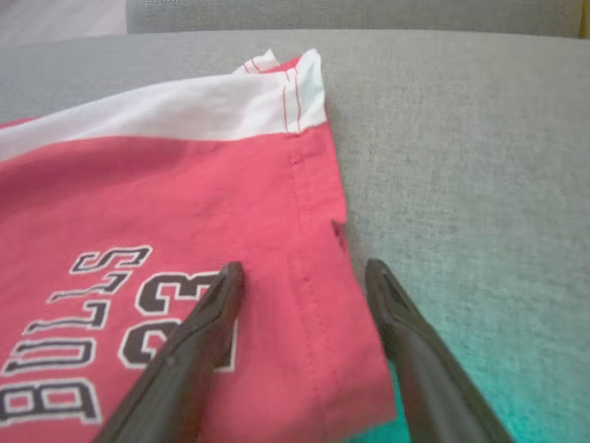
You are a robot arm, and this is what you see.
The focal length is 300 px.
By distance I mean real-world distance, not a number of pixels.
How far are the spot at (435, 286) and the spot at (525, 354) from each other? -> 3.0 centimetres.
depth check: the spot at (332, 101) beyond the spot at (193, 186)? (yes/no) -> Yes.
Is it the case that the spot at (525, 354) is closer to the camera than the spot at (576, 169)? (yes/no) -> Yes.
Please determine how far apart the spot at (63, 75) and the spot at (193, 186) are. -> 18.5 centimetres.
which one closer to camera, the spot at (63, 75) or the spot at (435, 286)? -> The spot at (435, 286).
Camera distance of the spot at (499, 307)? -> 8.8 centimetres.
